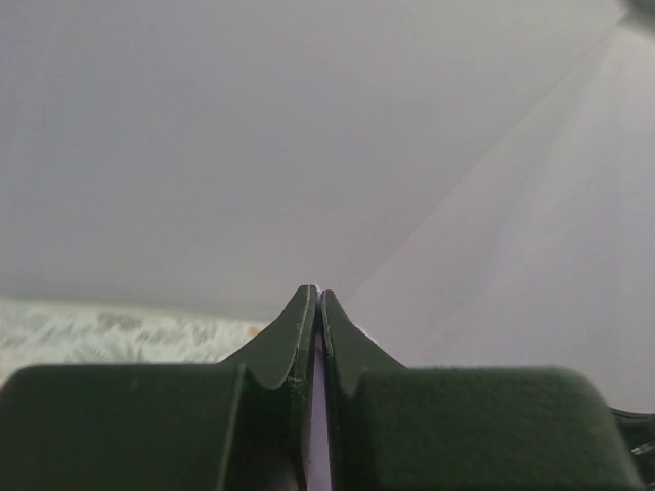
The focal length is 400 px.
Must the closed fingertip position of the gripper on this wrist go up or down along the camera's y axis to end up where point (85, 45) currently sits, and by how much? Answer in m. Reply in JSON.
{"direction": "up", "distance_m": 0.254}

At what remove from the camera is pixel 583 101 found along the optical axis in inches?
31.20

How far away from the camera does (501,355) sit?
2.703 feet

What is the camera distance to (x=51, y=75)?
1.524 feet

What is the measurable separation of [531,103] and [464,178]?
0.677 ft

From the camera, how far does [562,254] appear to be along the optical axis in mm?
774

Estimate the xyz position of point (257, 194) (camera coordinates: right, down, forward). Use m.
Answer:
(-0.112, -0.098, 0.725)

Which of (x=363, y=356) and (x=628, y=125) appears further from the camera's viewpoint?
(x=628, y=125)

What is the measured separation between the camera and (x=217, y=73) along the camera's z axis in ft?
1.785

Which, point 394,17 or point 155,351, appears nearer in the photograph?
point 394,17

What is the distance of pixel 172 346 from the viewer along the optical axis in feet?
2.552

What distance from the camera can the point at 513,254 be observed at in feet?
2.762

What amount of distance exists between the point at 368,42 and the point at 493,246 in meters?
0.509

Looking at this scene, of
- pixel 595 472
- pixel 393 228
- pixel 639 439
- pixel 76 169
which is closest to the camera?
pixel 595 472

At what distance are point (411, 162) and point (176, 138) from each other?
0.473 metres

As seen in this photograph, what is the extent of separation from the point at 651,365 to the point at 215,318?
82.1 cm

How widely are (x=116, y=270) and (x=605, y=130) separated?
0.949m

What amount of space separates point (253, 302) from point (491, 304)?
53.7 centimetres

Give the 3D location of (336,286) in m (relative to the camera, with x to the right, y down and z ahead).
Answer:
(0.044, 0.100, 1.067)

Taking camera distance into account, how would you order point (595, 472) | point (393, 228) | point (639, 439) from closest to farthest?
1. point (595, 472)
2. point (639, 439)
3. point (393, 228)

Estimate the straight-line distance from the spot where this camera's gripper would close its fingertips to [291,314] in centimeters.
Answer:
3.7

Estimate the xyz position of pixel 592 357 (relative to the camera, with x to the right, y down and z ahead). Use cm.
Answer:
(49.1, 19.5, 71.4)

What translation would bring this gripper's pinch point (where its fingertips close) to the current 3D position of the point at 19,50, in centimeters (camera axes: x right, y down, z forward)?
(-32.8, -23.7, 28.7)

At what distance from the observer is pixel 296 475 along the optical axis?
7.5 cm

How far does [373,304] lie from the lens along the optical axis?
107.9 cm

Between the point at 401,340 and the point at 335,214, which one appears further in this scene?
the point at 401,340

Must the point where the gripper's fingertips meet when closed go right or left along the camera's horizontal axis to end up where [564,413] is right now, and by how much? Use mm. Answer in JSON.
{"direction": "right", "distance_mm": 21}
